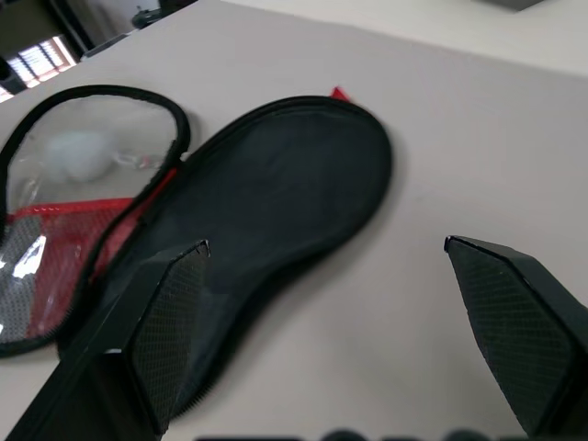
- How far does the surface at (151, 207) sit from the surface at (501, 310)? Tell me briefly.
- They're about 249 mm apart.
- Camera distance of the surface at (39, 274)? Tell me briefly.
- Depth: 259 mm.
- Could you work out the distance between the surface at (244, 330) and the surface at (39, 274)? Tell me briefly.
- Best guess: 176 mm.
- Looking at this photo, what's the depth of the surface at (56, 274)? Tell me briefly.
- 255 mm from the camera.
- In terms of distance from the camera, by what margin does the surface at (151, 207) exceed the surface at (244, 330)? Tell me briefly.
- My estimate is 87 mm.
